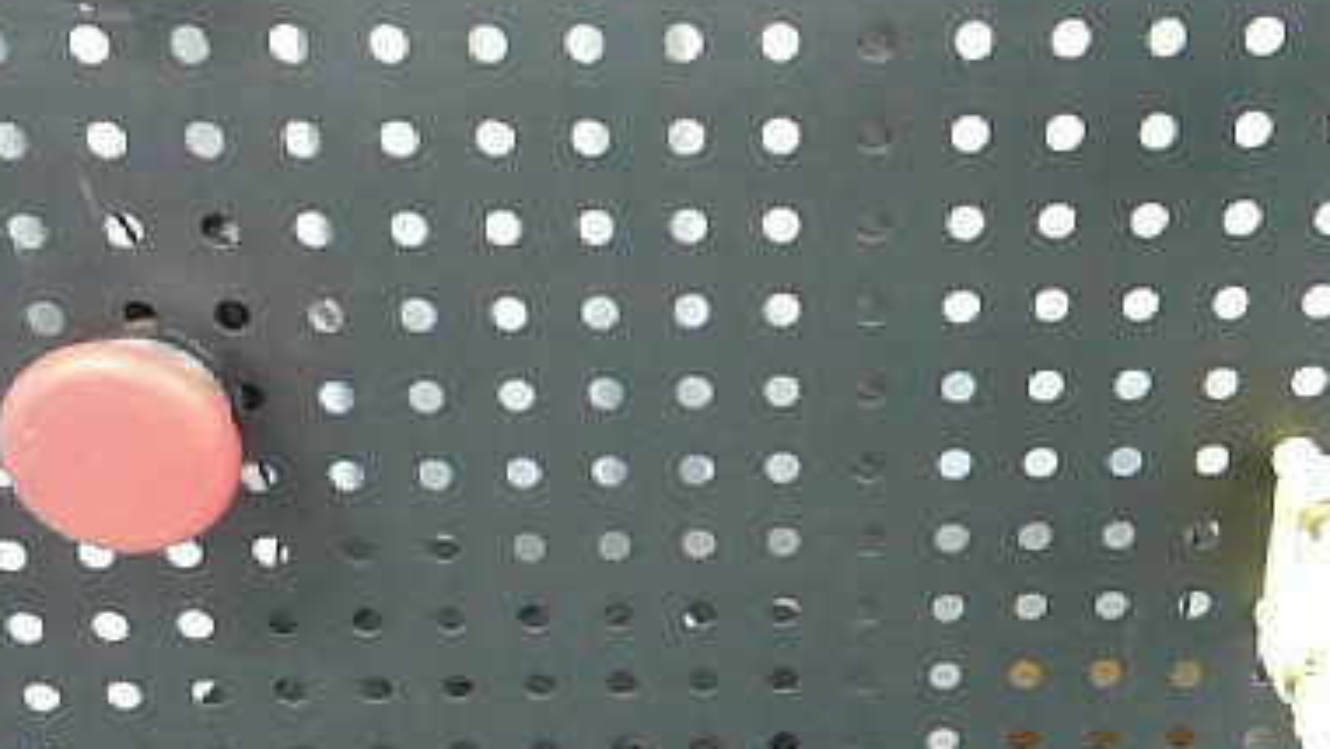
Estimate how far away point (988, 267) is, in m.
0.30
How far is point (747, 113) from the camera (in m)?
0.28
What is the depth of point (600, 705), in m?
0.34
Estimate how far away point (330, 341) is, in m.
0.30
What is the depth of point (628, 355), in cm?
30.4
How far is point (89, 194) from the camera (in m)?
0.29
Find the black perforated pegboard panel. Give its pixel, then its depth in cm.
(470, 491), 31.5 cm
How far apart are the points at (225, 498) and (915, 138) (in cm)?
13.0
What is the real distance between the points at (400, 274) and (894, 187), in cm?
8.6
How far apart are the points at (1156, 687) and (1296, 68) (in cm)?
12.3
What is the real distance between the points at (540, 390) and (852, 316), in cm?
5.7
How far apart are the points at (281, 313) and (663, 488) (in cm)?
7.4
